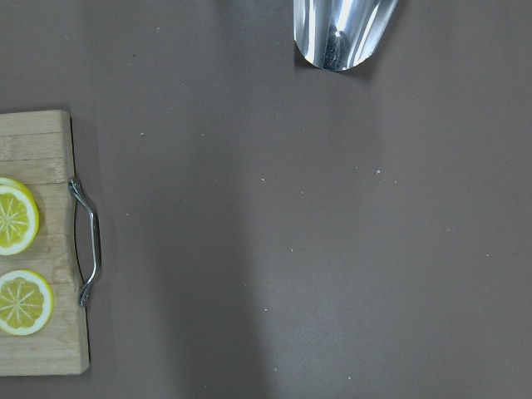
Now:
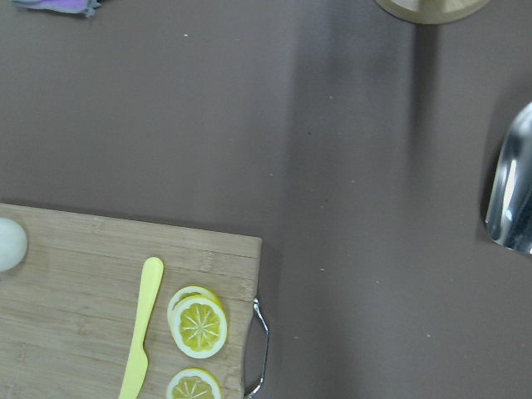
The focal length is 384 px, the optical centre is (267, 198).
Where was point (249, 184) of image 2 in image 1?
[43, 53]
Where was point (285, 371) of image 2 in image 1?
[123, 253]
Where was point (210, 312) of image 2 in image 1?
[13, 199]
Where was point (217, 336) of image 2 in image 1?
[26, 225]
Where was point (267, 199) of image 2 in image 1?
[67, 68]
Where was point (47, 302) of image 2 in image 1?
out of view
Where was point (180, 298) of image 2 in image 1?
out of view
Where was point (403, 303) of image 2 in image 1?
[233, 152]
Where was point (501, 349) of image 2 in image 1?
[337, 177]
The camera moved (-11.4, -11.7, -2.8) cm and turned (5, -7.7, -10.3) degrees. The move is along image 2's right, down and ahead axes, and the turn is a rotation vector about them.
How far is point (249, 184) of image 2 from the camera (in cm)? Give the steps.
Match in image 1: (43, 53)
Lens distortion: small
With the camera's turn undone = (43, 53) rotated by (-5, 7.7, 10.3) degrees = (136, 68)
Parallax in y = 68 - 184 = -116 px
Pixels from centre = 68 - 198 = -130 px
Depth = (focal length * move down - pixels from centre * move ahead) / parallax = (384 * (-11.7) - (-130) * (-2.8)) / (-116) = (-4492.8 - 364) / (-116) = -4856.8 / (-116) = 41.9 cm
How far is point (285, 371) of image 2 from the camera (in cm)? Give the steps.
Match in image 1: (123, 253)
Lens distortion: small
With the camera's turn undone = (123, 253) rotated by (-5, 7.7, 10.3) degrees = (168, 263)
Parallax in x = 168 - 285 = -117 px
Pixels from centre = 168 - 267 = -99 px
Depth = (focal length * move right - pixels from centre * move ahead) / parallax = (384 * (-11.4) - (-99) * (-2.8)) / (-117) = (-4377.6 - 277.2) / (-117) = -4654.8 / (-117) = 39.8 cm
